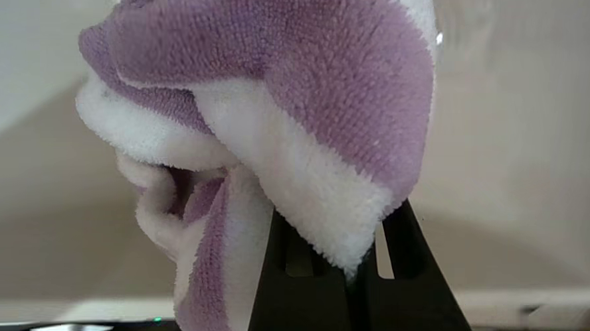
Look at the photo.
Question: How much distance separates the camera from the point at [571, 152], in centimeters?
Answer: 41.4 centimeters.

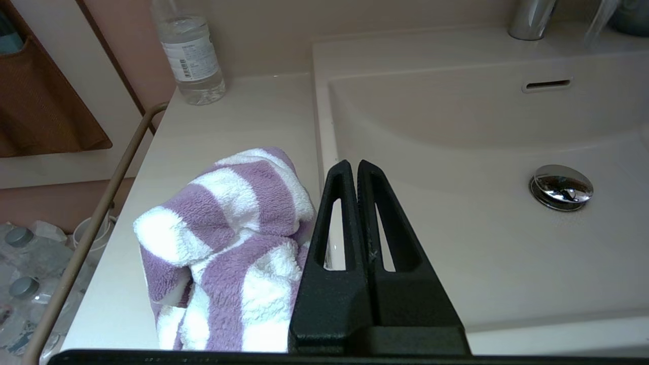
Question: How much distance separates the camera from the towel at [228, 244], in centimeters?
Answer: 21.4 centimeters.

